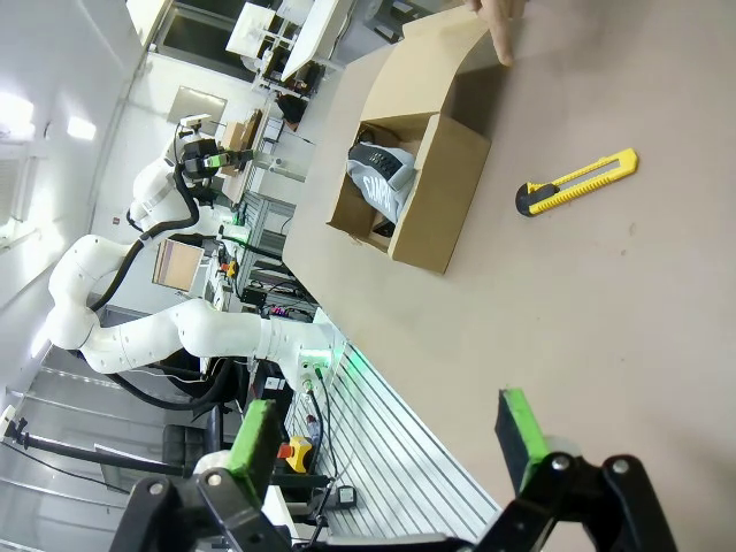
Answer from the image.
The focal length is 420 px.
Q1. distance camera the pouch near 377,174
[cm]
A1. around 51.6 centimetres

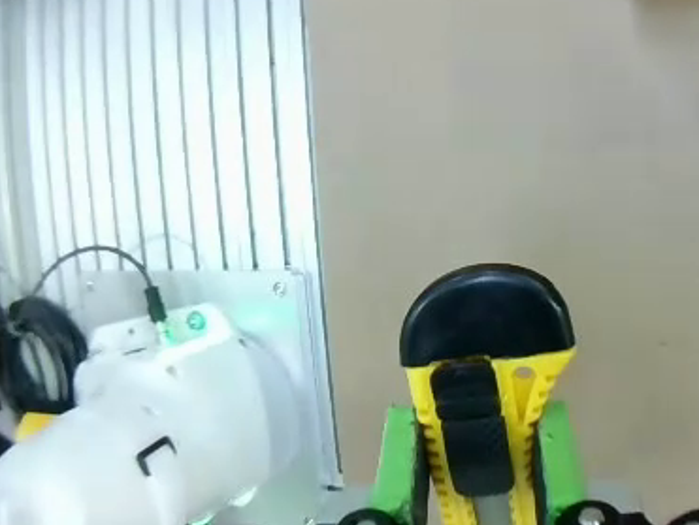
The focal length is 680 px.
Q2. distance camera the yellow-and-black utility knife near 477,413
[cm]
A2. around 13.2 centimetres

